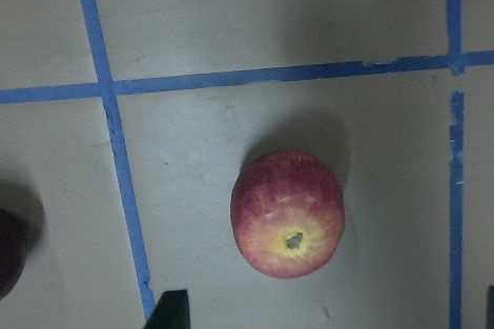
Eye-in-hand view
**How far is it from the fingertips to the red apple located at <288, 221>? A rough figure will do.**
Approximately 13 cm.

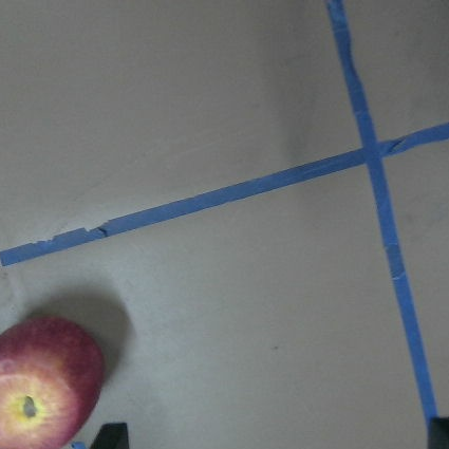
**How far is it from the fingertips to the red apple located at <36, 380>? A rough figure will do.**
Approximately 16 cm.

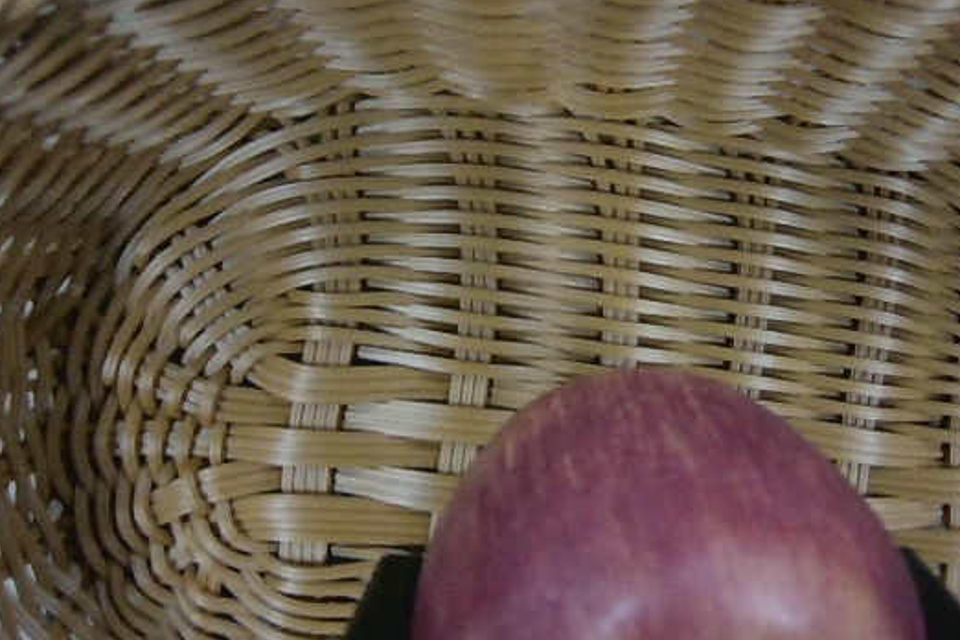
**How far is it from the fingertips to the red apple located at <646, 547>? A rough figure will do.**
Approximately 5 cm.

